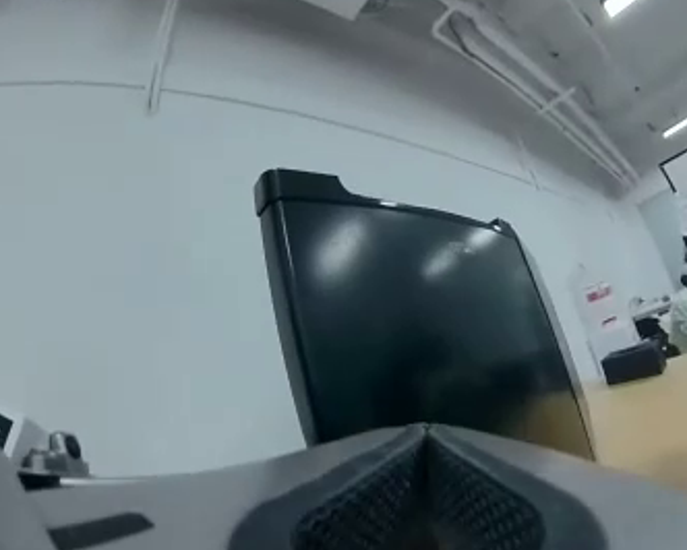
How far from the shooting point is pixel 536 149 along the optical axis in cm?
265.7

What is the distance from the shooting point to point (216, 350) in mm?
816

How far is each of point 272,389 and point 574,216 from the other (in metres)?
3.145

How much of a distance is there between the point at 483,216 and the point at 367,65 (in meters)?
1.199

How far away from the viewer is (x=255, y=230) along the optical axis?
3.291 feet

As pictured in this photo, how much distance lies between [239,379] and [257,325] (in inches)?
6.09

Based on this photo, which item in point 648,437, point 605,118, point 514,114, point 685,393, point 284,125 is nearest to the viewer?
point 648,437

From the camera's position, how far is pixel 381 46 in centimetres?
195.9

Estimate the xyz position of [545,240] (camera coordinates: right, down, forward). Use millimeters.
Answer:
(1454, -257, 1947)

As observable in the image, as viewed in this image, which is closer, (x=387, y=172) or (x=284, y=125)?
(x=284, y=125)

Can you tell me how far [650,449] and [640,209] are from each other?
5.360m

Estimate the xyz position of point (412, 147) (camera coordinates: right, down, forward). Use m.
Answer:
(0.353, -0.695, 1.593)

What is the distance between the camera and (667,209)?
3120mm

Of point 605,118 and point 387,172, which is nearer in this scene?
point 387,172

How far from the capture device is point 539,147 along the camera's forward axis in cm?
272.4

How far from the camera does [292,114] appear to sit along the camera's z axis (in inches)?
50.49

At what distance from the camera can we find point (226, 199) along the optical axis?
3.274ft

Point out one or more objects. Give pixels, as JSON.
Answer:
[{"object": "fridge door", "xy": [414, 325]}]
